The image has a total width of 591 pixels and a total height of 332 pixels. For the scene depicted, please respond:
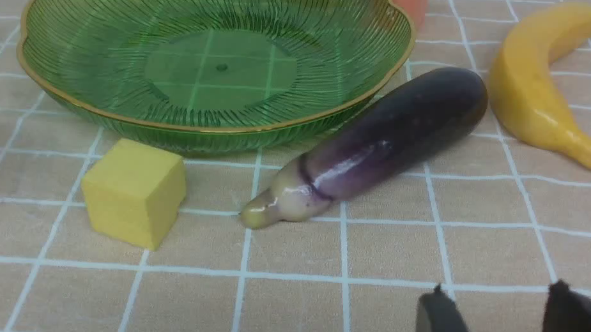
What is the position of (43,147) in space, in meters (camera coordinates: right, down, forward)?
(-0.147, -0.011, 0.334)

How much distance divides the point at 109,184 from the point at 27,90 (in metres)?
0.159

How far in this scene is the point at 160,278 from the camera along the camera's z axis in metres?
0.266

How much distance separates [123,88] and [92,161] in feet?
0.232

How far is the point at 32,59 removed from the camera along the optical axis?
1.116 ft

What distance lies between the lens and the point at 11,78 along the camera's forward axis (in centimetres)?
38.8

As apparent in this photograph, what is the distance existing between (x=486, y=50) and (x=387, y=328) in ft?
0.875

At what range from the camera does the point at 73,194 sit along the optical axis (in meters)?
0.306

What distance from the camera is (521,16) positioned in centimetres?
48.8

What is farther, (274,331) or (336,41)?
(336,41)

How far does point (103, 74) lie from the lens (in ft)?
1.273

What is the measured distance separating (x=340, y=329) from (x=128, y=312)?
0.093m

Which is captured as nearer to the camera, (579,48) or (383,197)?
(383,197)

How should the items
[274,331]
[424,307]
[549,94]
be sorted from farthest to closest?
[549,94] → [274,331] → [424,307]

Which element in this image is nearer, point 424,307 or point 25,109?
point 424,307

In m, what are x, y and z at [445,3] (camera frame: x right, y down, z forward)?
(0.126, -0.136, 0.502)

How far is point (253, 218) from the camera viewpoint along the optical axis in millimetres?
286

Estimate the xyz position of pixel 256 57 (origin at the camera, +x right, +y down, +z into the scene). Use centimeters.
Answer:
(-2.8, -7.8, 41.8)

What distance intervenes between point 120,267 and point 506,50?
271 millimetres

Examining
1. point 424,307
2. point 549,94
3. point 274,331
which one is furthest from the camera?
point 549,94

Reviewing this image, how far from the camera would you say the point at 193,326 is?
0.247 metres

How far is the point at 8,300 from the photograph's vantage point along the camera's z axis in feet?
0.827

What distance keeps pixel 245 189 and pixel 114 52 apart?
167 mm
